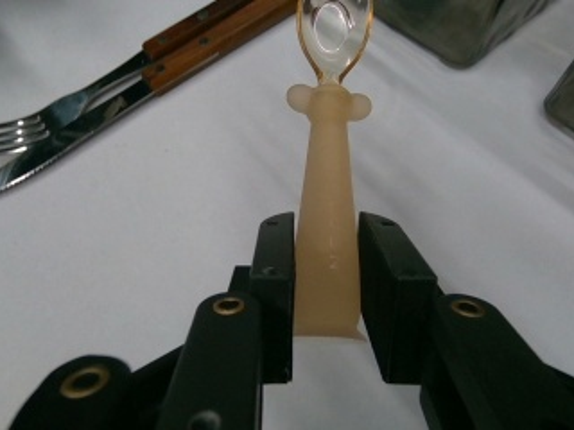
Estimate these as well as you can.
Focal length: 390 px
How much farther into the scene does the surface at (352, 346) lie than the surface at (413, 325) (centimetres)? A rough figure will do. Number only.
7
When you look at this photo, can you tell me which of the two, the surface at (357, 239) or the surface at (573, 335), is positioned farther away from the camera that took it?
surface at (573, 335)
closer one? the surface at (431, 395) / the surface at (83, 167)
surface at (431, 395)
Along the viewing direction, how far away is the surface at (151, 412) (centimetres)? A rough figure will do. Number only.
6
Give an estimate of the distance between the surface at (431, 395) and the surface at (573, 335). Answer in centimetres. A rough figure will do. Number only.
10
